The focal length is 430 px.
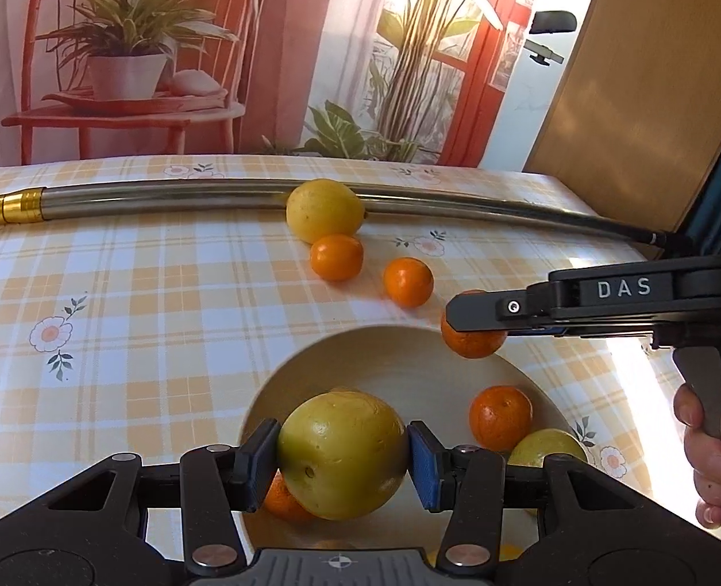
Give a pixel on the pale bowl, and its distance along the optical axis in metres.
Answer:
(406, 374), 0.259 metres

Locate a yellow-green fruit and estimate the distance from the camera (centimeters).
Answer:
(342, 454), 11.5 centimeters

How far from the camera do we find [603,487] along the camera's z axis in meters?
0.07

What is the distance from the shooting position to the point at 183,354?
23.9 cm

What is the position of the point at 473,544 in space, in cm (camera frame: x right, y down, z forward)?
(1.9, 4.0, 5.9)

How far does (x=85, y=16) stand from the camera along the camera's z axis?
48.1cm

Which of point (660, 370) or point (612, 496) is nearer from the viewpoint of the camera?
point (612, 496)

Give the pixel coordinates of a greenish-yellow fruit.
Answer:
(544, 446)

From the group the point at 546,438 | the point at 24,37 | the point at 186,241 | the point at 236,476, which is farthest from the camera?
the point at 24,37

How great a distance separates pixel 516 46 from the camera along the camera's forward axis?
71.0 cm

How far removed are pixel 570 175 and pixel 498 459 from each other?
74.4cm

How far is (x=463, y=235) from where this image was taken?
1.411ft

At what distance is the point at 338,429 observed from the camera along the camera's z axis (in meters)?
0.12

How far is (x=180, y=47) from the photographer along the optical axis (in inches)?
23.00

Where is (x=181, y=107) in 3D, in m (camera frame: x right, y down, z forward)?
(-0.307, -0.329, 0.656)

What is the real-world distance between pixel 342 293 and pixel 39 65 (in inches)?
27.09

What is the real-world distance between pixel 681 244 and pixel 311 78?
73.0 cm

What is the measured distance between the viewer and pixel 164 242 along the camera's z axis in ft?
1.02

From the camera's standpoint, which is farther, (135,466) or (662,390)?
(662,390)

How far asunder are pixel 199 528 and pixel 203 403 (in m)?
0.17
